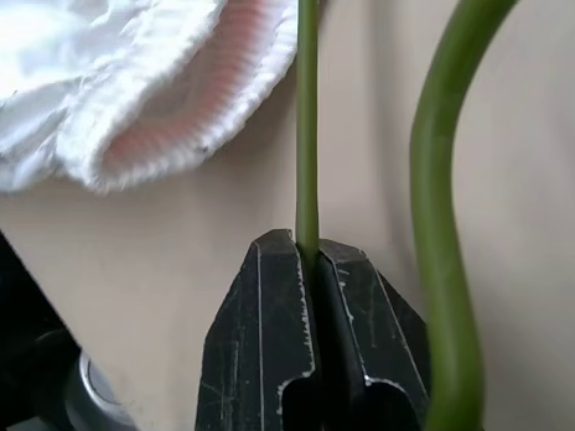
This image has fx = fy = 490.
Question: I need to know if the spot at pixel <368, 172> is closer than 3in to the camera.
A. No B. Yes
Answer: A. No

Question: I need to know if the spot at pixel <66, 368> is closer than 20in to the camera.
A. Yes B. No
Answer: A. Yes

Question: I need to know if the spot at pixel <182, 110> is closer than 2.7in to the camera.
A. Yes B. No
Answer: B. No

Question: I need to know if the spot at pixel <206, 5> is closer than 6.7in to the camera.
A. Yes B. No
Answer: A. Yes

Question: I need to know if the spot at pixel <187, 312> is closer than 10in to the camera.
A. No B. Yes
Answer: B. Yes

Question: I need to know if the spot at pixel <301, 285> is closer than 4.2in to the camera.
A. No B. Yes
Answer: B. Yes

